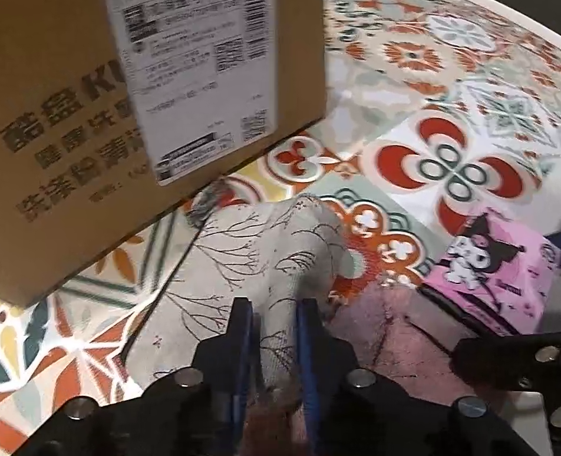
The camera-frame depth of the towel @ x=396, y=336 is 138 mm.
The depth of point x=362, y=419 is 70 mm.
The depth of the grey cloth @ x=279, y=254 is 140 mm.
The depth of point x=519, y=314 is 114 mm.
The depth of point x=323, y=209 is 145 mm.
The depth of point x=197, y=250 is 162 mm.
